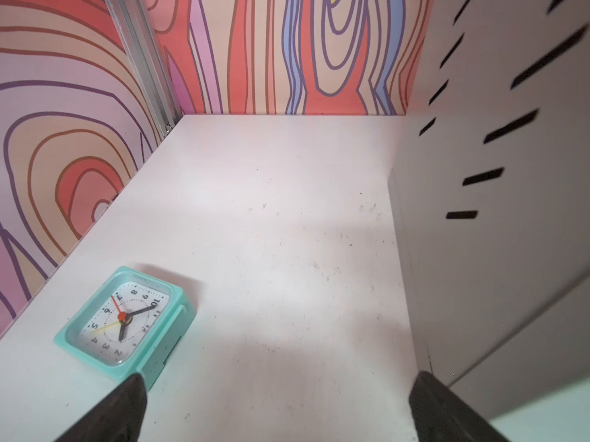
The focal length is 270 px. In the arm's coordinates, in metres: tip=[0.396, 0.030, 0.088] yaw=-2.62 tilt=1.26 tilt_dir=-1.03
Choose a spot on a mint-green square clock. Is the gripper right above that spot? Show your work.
Mint-green square clock: at (123, 334)
Going straight down, the gripper lands at: (284, 441)
Gap right in the image ≈ -0.097 m
Gap up in the image ≈ 0.049 m
Image right, in the arm's axes = (cos(yaw), sin(yaw)) = (cos(-2.62), sin(-2.62)) = (-0.867, -0.498)
Image up, in the arm's axes = (-sin(yaw), cos(yaw)) = (0.498, -0.867)
Move = gap right × image right + gap up × image up = -0.097 × (-0.867, -0.498) + 0.049 × (0.498, -0.867) = (0.109, 0.006) m
Goal = tip + move = (0.396, 0.030) + (0.109, 0.006) = (0.505, 0.036) m
Length of the move = √(0.109² + 0.006²) = 0.109 m
Lined up (within 0.02 m)? 0.109 ≥ 0.02, so no
